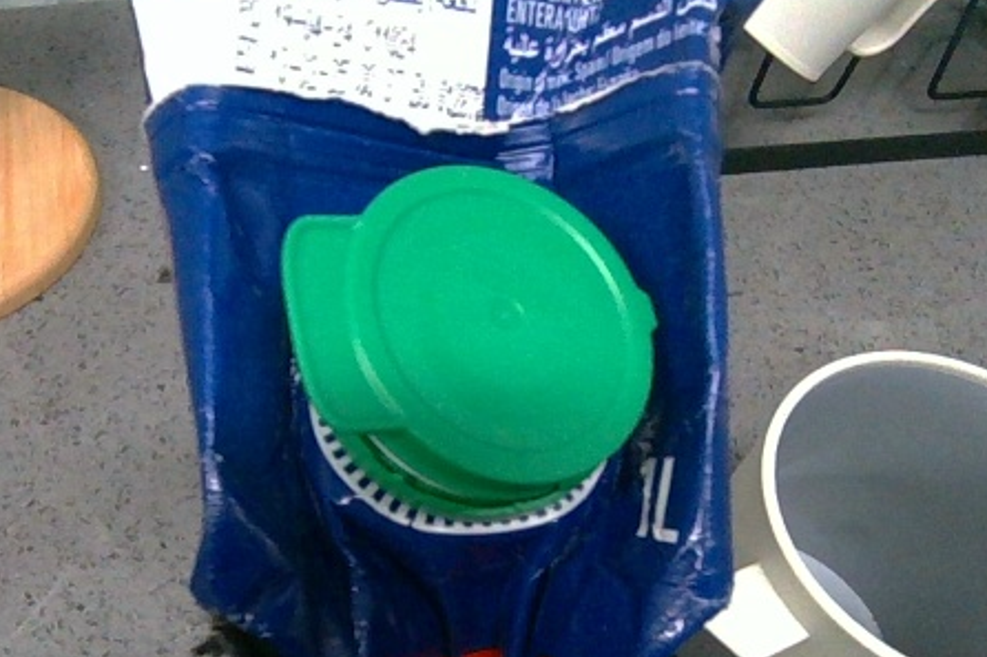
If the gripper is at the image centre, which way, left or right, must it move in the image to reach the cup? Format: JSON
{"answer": "right"}

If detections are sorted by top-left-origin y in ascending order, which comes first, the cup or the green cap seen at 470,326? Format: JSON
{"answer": "the green cap"}

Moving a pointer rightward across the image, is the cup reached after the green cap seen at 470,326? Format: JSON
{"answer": "yes"}

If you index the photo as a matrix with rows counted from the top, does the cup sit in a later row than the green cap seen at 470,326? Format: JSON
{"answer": "yes"}

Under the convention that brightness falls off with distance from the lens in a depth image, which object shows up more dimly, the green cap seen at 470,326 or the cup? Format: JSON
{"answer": "the cup"}

